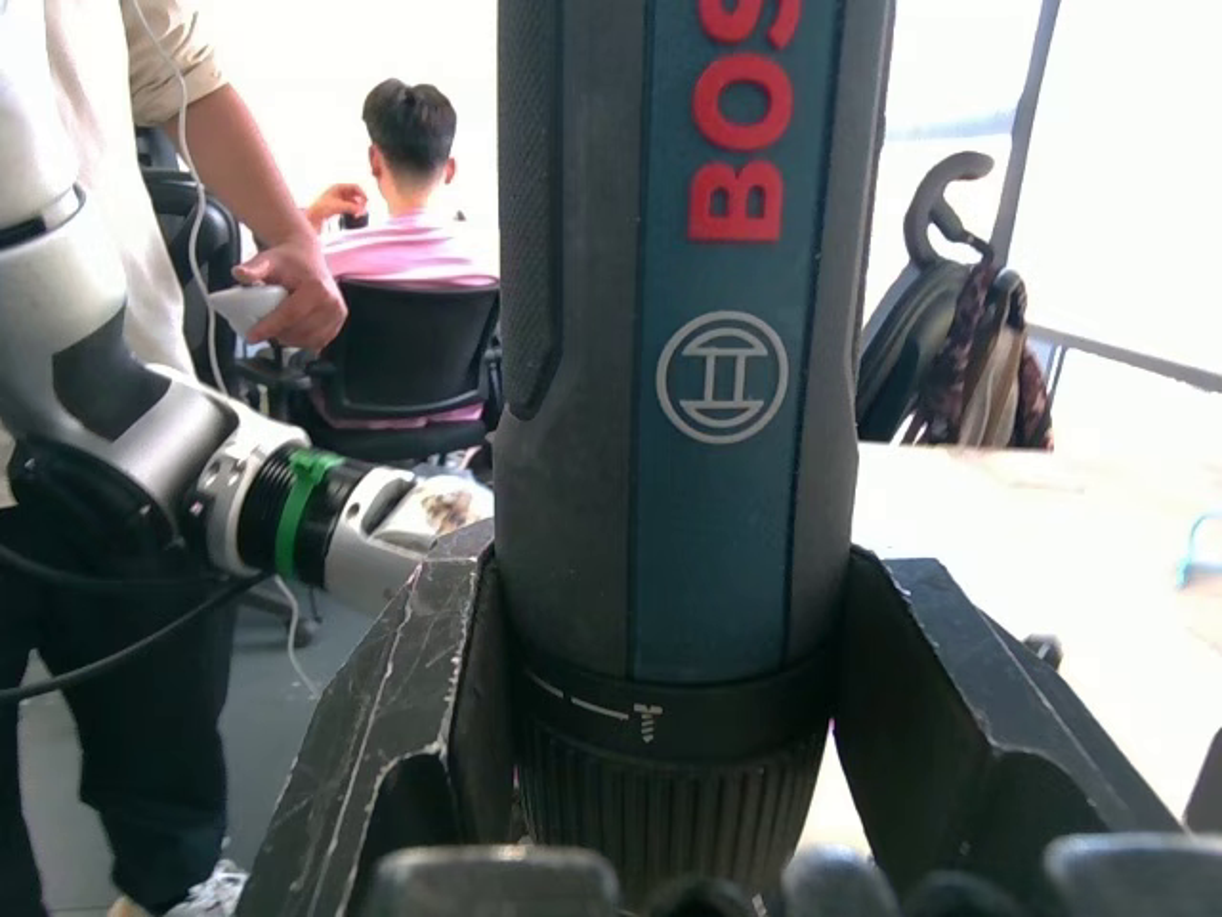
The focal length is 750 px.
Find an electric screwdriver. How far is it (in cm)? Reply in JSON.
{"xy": [690, 144], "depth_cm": 6.0}
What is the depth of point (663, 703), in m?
0.074
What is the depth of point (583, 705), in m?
0.076
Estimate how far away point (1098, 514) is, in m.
0.559
